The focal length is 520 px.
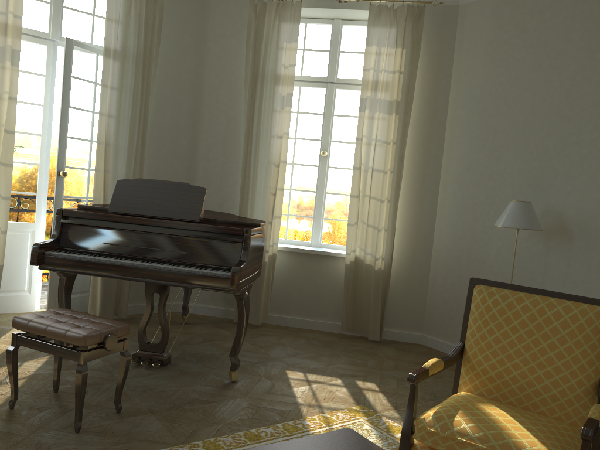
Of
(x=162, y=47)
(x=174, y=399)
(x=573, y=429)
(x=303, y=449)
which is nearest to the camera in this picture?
(x=303, y=449)

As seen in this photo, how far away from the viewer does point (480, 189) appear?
496 centimetres

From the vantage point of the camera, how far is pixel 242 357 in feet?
14.6

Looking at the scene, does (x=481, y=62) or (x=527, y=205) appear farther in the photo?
(x=481, y=62)

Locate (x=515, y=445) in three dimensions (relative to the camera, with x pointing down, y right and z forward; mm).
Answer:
(834, 818, 1969)

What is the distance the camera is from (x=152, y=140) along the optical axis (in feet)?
17.9

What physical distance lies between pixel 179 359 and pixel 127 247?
107 centimetres

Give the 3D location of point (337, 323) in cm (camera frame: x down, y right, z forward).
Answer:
(105, 40, 557)

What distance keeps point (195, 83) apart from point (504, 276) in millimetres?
3741

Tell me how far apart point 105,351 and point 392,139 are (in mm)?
3457

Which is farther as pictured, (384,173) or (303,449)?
(384,173)

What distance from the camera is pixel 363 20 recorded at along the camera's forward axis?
5715mm

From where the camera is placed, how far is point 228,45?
563 cm

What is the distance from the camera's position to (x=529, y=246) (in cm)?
454

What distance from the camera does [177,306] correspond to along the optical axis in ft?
19.0

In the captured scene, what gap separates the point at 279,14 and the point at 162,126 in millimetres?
1681

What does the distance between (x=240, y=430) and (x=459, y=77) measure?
3956mm

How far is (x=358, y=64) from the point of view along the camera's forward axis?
5736mm

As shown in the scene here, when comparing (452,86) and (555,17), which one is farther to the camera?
(452,86)

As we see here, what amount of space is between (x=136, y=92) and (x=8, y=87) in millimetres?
1106

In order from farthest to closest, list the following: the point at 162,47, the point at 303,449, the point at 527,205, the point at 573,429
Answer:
1. the point at 162,47
2. the point at 527,205
3. the point at 573,429
4. the point at 303,449

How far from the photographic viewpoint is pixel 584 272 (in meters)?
4.16

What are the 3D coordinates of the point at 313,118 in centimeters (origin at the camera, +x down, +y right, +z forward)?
(-119, 15, 584)
